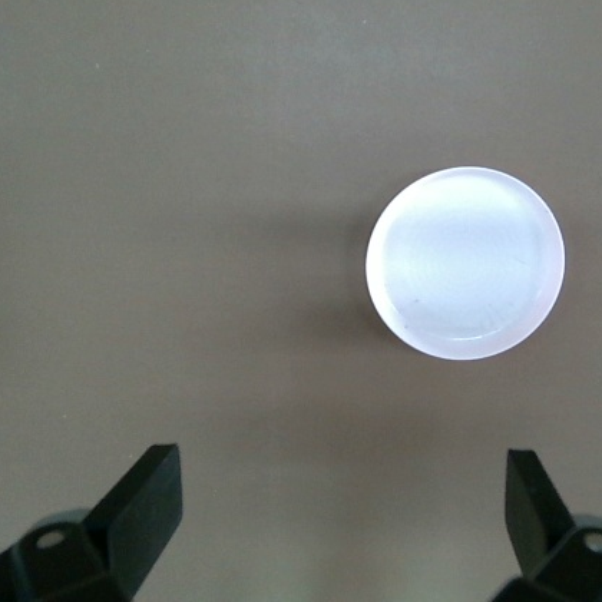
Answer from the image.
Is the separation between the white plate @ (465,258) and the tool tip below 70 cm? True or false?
True
